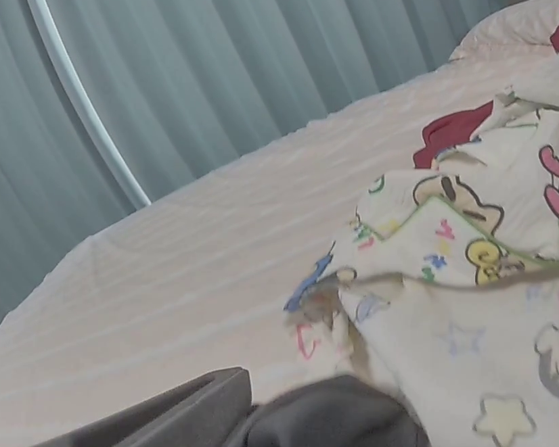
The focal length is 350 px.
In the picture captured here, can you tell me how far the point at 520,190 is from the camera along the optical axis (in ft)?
0.448

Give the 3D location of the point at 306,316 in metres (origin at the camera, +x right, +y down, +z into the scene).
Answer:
(0.014, 0.053, 0.199)

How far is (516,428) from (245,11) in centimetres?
136.7

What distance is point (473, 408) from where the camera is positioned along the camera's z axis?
0.106m

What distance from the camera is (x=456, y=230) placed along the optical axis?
15.2 cm

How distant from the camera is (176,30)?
1221mm

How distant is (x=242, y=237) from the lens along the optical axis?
497 millimetres

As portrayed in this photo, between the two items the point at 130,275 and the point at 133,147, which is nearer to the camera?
the point at 130,275

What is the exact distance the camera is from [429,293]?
0.525 feet

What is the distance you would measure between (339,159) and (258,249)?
0.750 feet

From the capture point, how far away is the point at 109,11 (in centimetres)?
121.2

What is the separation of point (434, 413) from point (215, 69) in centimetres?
135.1

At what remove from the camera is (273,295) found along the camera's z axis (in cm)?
32.7

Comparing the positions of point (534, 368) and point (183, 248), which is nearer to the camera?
point (534, 368)

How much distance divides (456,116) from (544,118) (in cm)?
26.2

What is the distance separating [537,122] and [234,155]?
52.01 inches

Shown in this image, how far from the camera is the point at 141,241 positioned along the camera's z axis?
814 mm

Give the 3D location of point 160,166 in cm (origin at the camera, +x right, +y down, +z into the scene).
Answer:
(-49.1, -22.2, 146.6)

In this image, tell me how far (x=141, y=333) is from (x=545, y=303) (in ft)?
1.348

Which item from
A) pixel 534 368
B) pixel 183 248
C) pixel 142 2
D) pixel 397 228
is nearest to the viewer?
pixel 534 368

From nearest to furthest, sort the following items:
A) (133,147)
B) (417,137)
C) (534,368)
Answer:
(534,368)
(417,137)
(133,147)

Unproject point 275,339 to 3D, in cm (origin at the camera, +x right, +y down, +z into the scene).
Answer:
(-0.5, 8.8, 27.1)

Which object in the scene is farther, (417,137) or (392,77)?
(392,77)
